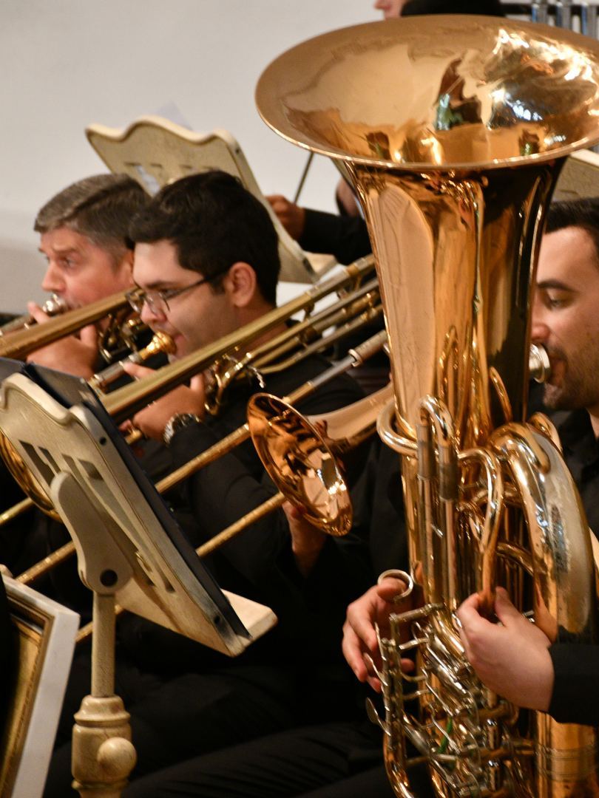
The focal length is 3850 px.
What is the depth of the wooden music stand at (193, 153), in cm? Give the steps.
Edge pixels: (95, 124), (325, 273)
Physical size ≈ 41.7 cm
Apparent size = sqrt((325 - 95)^2 + (273 - 124)^2) = 274 px
Depth = focal length * physical size / apparent size = 3850 * 41.7 / 274 = 585.9 cm
